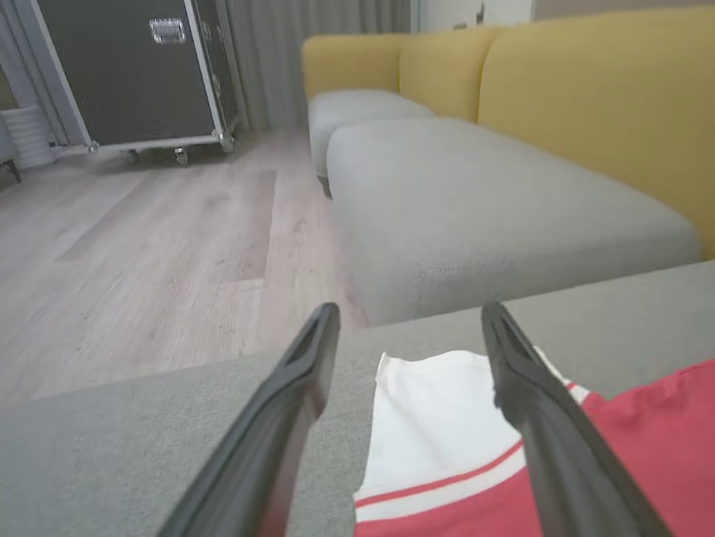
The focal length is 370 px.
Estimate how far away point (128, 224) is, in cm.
146.1
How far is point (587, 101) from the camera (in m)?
0.903
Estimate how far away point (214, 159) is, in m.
2.253
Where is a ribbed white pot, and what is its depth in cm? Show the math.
Position in the image: (22, 118)
Edges: (20, 108), (37, 166)
Size in the image = sqrt((37 - 20)^2 + (166 - 108)^2) = 60 px
True size: about 34.2 cm
Distance = focal length * true size / size in the image = 370 * 34.2 / 60 = 210.9 cm
